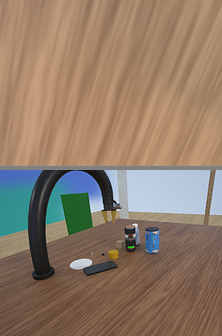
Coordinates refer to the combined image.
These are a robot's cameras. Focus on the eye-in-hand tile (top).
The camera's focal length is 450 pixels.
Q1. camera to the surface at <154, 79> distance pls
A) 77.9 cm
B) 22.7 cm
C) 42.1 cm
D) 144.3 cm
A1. B

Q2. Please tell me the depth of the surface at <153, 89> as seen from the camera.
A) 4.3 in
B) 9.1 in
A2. B

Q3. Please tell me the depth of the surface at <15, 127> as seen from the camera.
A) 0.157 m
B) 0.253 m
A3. B

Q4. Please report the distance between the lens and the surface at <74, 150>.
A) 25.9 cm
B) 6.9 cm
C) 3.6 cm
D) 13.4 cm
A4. A

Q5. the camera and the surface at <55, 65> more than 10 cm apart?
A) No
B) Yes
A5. B

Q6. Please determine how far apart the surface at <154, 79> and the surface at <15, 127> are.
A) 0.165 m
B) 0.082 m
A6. B

